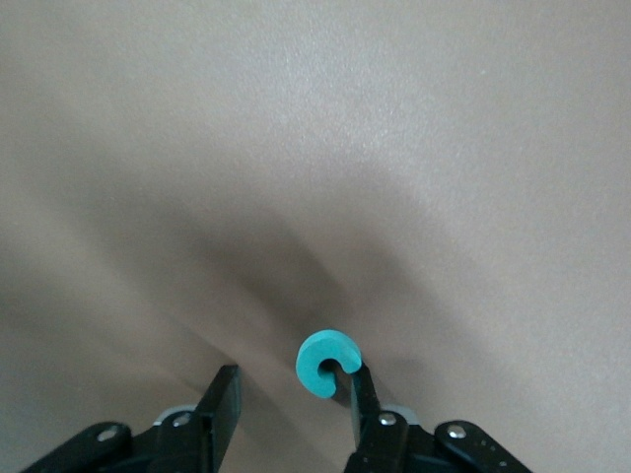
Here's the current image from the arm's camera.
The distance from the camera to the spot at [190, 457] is 0.090 m.
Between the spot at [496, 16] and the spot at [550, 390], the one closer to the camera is the spot at [496, 16].
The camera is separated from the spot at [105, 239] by 0.145 m.
